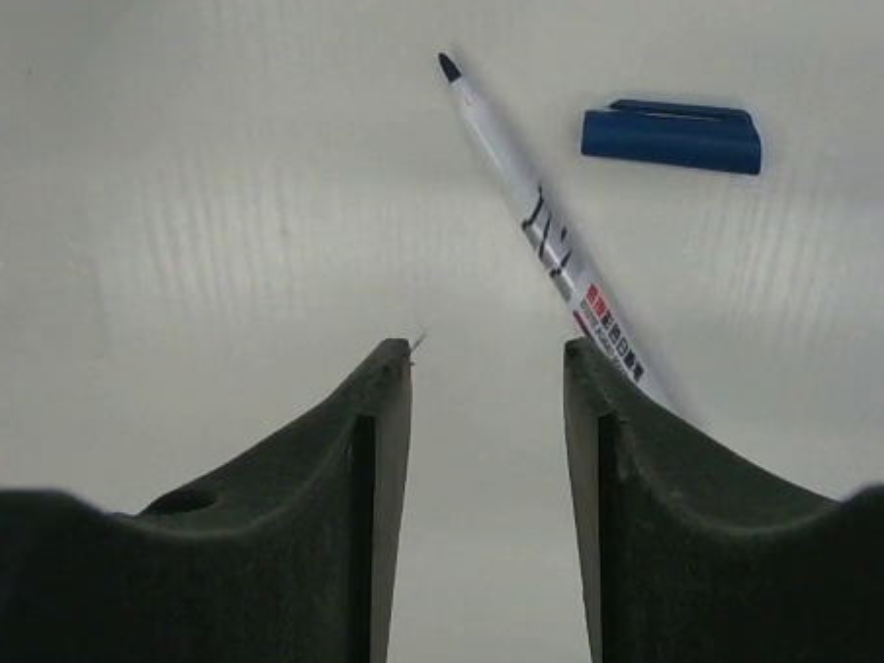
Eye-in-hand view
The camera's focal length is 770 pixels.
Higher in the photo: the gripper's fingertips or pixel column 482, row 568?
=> The gripper's fingertips are higher in the photo.
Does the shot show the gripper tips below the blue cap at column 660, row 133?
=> Yes.
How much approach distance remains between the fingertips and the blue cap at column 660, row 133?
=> That'd be 2.1 in.
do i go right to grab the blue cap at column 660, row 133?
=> yes
